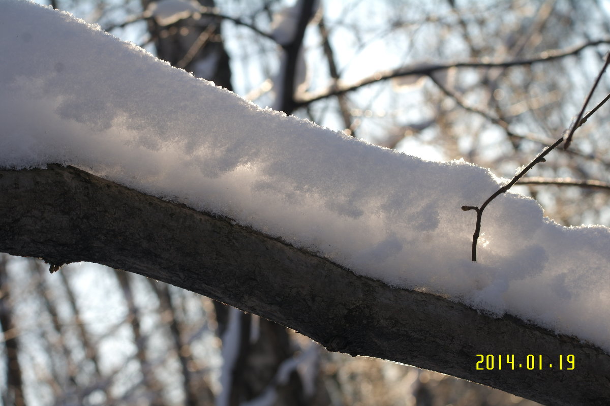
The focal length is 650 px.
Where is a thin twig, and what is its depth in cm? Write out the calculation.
Pixel: (201, 12)
Endpoints: (103, 28), (274, 39)
Size in the image = sqrt((274 - 103)^2 + (39 - 28)^2) = 171 px
Real size: about 27.0 cm
Depth = focal length * real size / size in the image = 650 * 27.0 / 171 = 102.6 cm
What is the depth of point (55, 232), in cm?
46.0
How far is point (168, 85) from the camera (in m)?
0.49
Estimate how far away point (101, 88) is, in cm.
48.0
